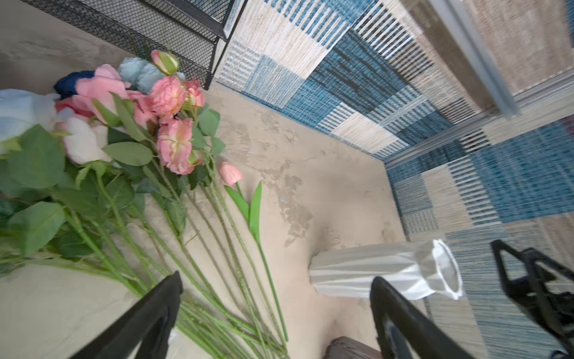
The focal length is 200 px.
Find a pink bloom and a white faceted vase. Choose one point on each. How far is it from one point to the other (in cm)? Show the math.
Pink bloom: pixel (174, 136), depth ≈ 26.9 cm
White faceted vase: pixel (419, 267), depth ≈ 28.2 cm
Offset across the image ≈ 37.8 cm
Depth offset = 28.2 - 26.9 = 1.3 cm
Total distance = √(offset across the image² + depth offset²) = √(37.8² + 1.3²) = 37.8 cm
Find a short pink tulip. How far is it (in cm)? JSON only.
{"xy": [232, 176], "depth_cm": 38.0}
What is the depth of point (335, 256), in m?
0.401
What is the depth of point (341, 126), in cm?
67.1
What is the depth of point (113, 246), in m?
0.241
